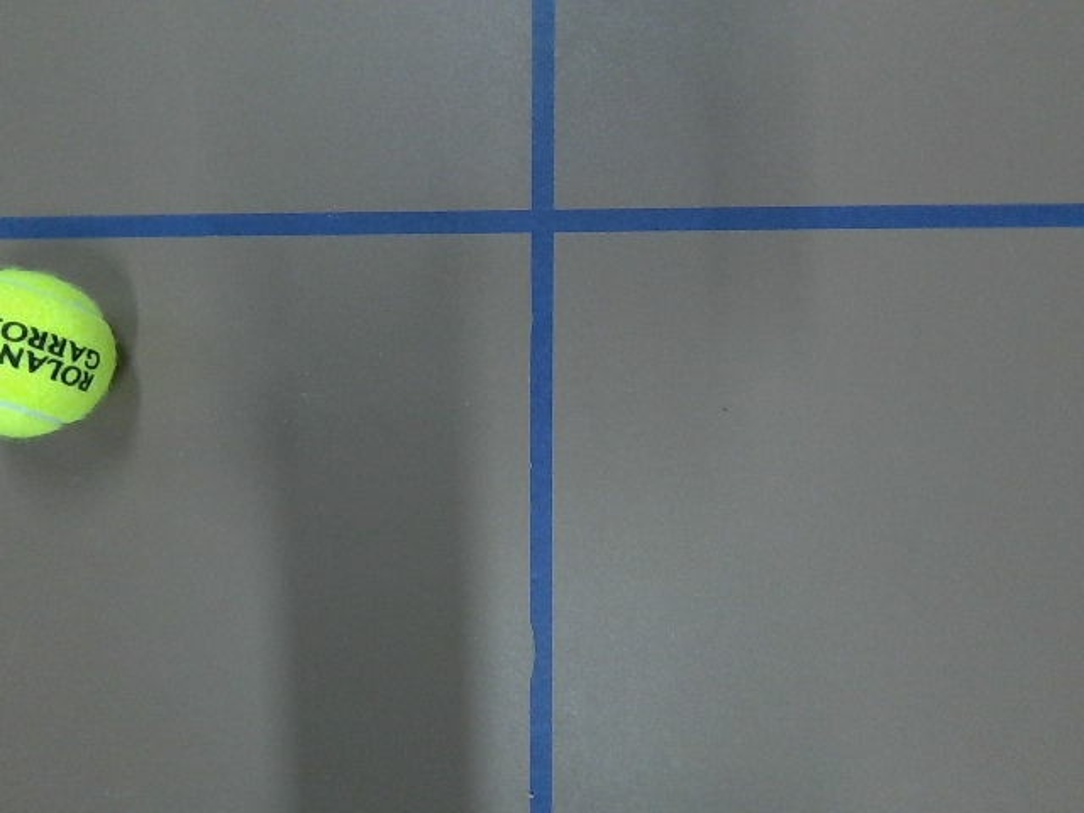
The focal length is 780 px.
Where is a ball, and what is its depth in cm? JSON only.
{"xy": [58, 346], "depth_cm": 31.0}
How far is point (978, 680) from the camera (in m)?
0.351
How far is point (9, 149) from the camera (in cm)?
36.0
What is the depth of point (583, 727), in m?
0.358
